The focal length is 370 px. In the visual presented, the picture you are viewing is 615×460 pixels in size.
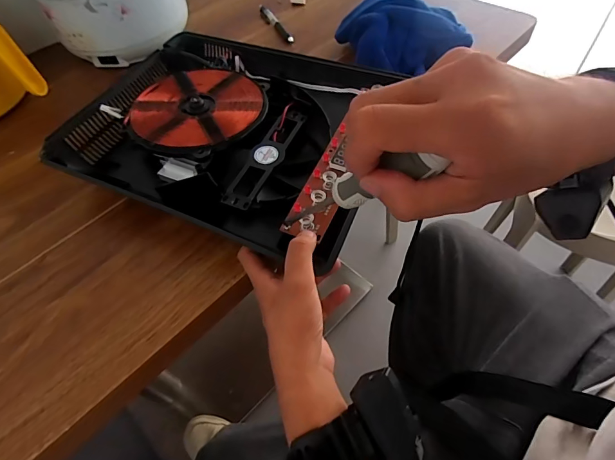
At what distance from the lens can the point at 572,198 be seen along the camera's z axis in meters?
0.219

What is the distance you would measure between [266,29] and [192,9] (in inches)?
6.69

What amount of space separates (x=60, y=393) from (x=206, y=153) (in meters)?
0.247

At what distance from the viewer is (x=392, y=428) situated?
0.842 ft

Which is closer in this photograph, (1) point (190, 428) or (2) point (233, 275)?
(2) point (233, 275)

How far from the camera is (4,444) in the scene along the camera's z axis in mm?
278

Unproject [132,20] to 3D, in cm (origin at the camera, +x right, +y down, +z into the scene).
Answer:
(-25.3, -30.5, 53.9)

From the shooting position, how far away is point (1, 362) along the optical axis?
0.318m

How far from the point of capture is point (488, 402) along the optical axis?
16.55 inches

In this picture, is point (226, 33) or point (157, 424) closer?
point (226, 33)

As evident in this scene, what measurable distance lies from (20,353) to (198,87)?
0.334 meters

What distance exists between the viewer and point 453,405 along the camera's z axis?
17.53 inches

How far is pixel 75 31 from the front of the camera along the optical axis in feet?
1.754

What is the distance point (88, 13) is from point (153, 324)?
459mm

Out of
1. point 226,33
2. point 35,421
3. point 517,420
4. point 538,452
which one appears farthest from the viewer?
point 226,33

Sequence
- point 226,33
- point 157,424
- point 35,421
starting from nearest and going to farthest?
point 35,421, point 226,33, point 157,424

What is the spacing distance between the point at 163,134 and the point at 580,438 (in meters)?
0.514

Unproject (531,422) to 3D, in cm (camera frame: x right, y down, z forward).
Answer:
(22.5, 19.4, 37.4)

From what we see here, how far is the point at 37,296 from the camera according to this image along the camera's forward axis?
1.159ft

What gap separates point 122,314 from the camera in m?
0.337

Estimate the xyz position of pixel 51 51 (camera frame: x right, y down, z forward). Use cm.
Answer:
(-42.0, -29.4, 61.0)

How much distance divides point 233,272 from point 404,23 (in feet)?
1.297

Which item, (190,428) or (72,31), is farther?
(190,428)
